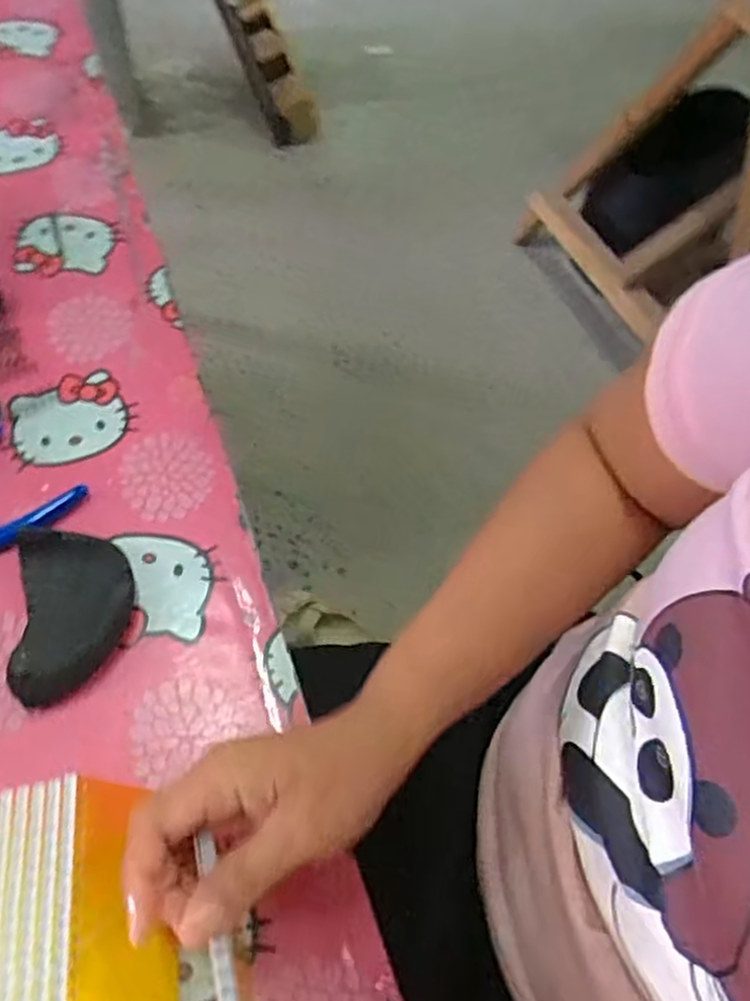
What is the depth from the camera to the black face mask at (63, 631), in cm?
42.7
